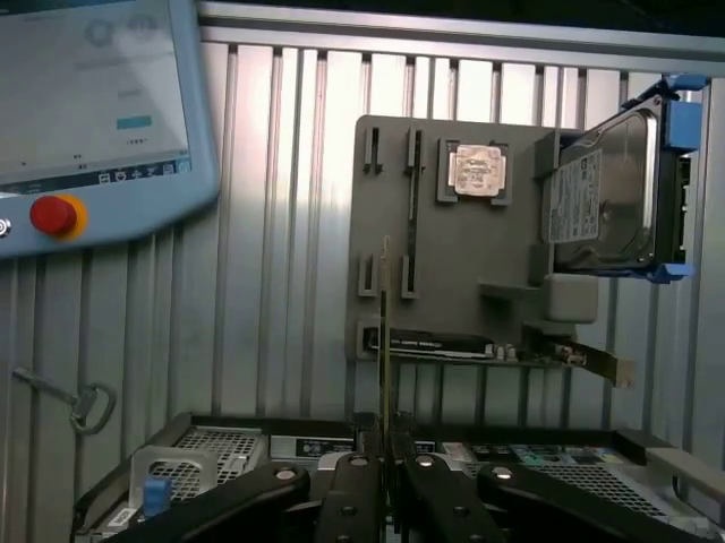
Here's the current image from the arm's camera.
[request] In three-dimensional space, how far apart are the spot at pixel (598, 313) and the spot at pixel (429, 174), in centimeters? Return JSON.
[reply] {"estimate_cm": 20.2}
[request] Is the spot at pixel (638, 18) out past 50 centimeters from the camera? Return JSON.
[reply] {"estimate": true}
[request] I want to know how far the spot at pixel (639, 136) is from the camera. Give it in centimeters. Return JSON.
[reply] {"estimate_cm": 26.1}
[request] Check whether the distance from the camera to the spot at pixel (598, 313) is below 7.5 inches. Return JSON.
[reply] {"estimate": false}
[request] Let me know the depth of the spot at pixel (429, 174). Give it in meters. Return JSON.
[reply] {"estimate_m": 0.390}
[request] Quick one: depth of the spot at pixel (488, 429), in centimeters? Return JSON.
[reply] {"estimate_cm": 39.2}
